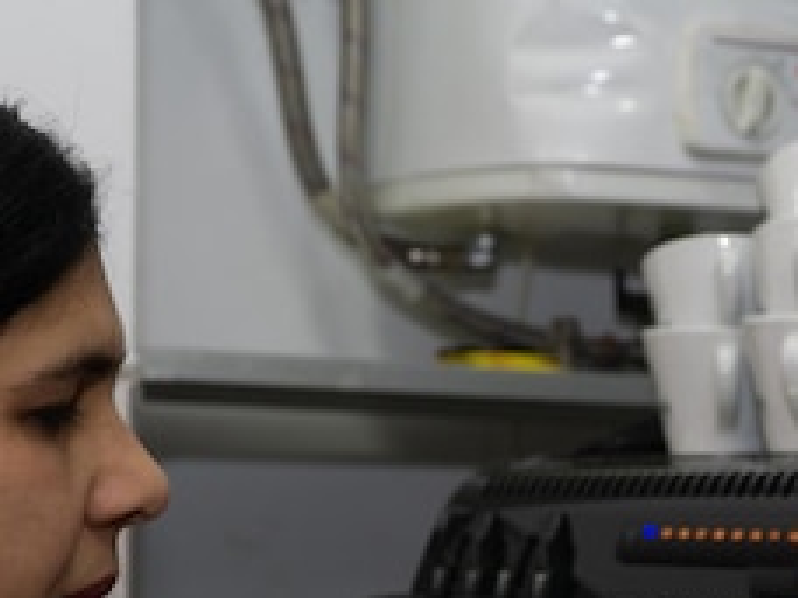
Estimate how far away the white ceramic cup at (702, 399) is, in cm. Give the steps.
Edge pixels: (702, 325), (702, 457)
Actual size ≈ 6.5 cm
Size in pixels = 457 - 325 = 132 px
Focal length ≈ 2360 px
Distance from the camera = focal length · actual size / size in pixels = 2360 · 6.5 / 132 = 116.2 cm
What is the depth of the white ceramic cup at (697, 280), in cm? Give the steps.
Edge pixels: (642, 280), (753, 280)
Actual size ≈ 5.6 cm
Size in pixels = 753 - 642 = 111 px
Distance from the camera = focal length · actual size / size in pixels = 2360 · 5.6 / 111 = 119.1 cm
